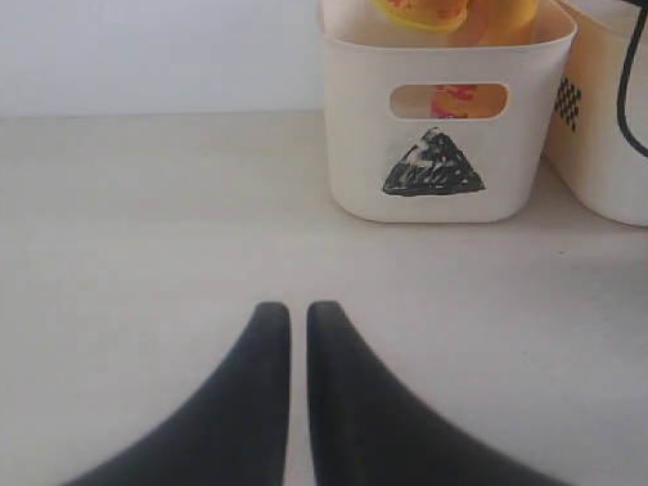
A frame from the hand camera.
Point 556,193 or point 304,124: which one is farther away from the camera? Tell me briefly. I think point 304,124.
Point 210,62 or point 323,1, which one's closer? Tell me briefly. Point 323,1, it seems.
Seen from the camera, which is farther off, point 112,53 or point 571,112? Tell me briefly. It's point 112,53.
